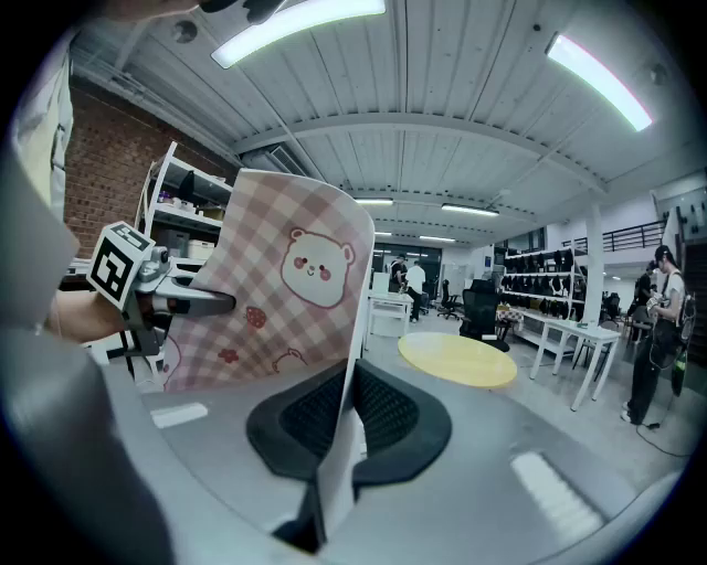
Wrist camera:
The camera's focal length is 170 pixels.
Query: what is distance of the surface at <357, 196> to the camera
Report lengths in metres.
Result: roughly 3.451 metres
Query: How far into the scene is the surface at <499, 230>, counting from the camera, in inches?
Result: roughly 160.1 inches
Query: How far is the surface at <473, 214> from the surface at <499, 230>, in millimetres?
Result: roughly 1465 millimetres
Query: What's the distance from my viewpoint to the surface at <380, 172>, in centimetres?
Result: roughly 268.7 centimetres
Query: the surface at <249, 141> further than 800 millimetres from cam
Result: yep
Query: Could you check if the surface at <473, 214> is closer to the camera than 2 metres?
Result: nope
